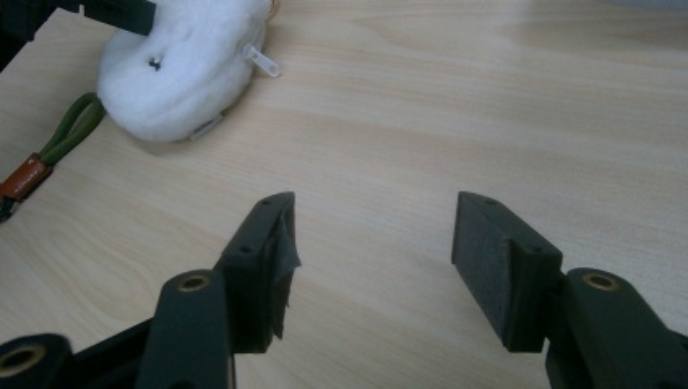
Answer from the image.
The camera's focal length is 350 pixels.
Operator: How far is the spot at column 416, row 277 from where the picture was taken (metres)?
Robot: 0.137
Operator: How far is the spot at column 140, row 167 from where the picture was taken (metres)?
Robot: 0.233
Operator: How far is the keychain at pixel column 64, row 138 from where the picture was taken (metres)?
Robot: 0.279
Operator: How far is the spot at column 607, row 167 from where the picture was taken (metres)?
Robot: 0.128
